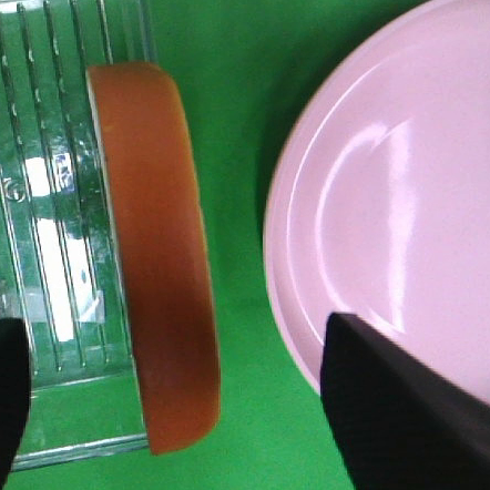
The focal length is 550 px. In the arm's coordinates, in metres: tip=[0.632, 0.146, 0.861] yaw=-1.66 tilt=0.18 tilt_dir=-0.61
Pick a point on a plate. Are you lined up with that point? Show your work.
Plate: pixel (399, 212)
Spot straight below the gripper: (173, 354)
Error right in the picture ≈ 0.117 m
Error up in the picture ≈ 0.006 m
Picture right, in the arm's axes = (cos(yaw), sin(yaw)) = (cos(-1.66), sin(-1.66)) = (-0.089, -0.996)
Picture up, in the arm's axes = (-sin(yaw), cos(yaw)) = (0.996, -0.089)
Move = error right × picture right + error up × picture up = 0.117 × (-0.089, -0.996) + 0.006 × (0.996, -0.089) = (-0.004, -0.117) m
New position = tip + move = (0.632, 0.146) + (-0.004, -0.117) = (0.628, 0.029) m
Distance to move = √((-0.004)² + (-0.117)²) = 0.117 m
Lined up (within 0.02 m)? 0.117 ≥ 0.02, so no
